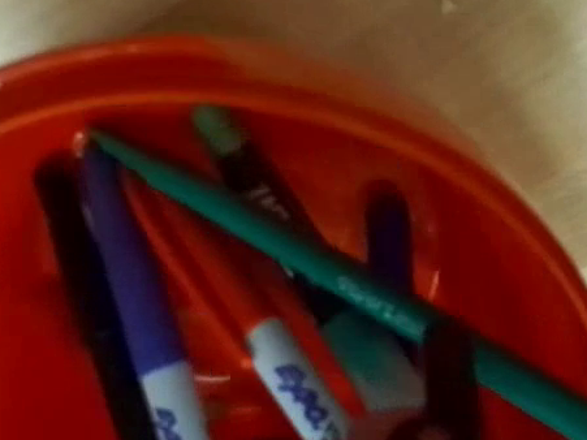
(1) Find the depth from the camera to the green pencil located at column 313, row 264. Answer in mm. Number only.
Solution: 169
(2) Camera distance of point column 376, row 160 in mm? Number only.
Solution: 213
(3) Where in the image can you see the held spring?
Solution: No held spring visible.
